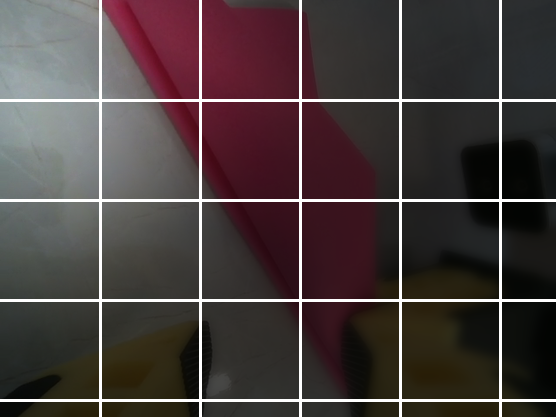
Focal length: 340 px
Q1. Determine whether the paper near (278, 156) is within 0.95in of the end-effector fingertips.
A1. nope

